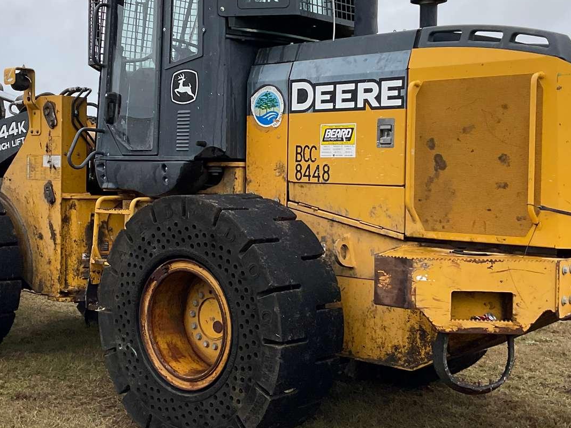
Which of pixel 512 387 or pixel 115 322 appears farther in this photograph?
pixel 512 387

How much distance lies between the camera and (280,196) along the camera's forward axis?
5.05 m

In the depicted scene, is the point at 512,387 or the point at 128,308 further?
the point at 512,387

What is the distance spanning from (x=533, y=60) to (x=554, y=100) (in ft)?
0.73

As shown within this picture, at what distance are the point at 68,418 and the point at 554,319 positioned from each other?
9.28ft

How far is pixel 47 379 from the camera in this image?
588cm

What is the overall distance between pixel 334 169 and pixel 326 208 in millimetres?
228

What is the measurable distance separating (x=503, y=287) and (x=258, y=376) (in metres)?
1.26

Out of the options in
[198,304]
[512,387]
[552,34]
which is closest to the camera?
[552,34]

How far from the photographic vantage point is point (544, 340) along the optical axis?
301 inches

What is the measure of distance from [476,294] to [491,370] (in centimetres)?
246

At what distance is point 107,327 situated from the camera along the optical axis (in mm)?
5025

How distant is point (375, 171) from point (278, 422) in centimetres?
142

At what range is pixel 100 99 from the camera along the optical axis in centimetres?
587

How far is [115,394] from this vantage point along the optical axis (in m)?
5.54

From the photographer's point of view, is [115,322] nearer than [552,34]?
No

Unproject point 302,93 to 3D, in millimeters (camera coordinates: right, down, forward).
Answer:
(98, -699, 4927)

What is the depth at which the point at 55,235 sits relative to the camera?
614cm

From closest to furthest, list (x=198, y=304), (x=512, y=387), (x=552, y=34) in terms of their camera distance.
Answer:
(x=552, y=34) < (x=198, y=304) < (x=512, y=387)

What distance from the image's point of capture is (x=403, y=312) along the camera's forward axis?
4.50m

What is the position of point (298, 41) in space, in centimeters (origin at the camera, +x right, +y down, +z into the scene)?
(8, -111, 545)

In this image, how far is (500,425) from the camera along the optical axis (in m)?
5.18

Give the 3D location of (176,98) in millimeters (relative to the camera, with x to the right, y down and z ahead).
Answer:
(-690, -729, 5316)
